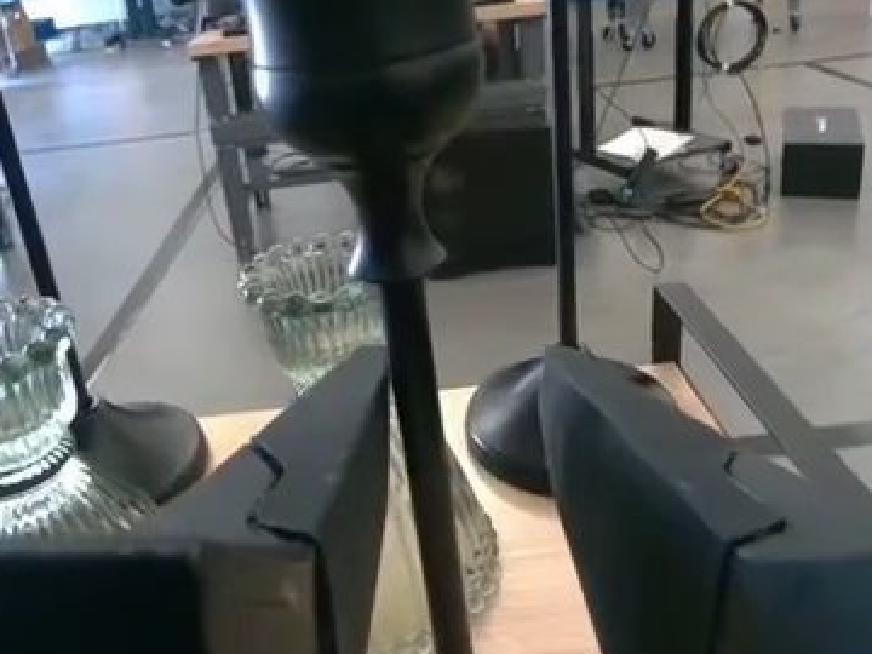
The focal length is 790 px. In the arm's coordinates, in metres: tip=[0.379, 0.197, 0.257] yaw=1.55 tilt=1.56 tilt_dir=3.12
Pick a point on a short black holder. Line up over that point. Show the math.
Short black holder: at (139, 439)
Going straight down, the gripper lands at: (469, 379)
Gap right in the picture ≈ -0.095 m
Gap up in the picture ≈ 0.121 m (measured parallel to the ground, though from here the point appears below the landing spot)
Picture right, in the arm's axes = (cos(yaw), sin(yaw)) = (cos(1.55), sin(1.55)) = (0.021, 1.000)
Picture up, in the arm's axes = (-sin(yaw), cos(yaw)) = (-1.000, 0.021)
Move = gap right · picture right + gap up · picture up = -0.095 · (0.021, 1.000) + 0.121 · (-1.000, 0.021) = (-0.123, -0.092) m
Goal = tip + move = (0.379, 0.197) + (-0.123, -0.092) = (0.256, 0.105) m
Distance to move = √((-0.123)² + (-0.092)²) = 0.154 m
Lined up to begin with (within 0.02 m)? 0.154 ≥ 0.02, so no
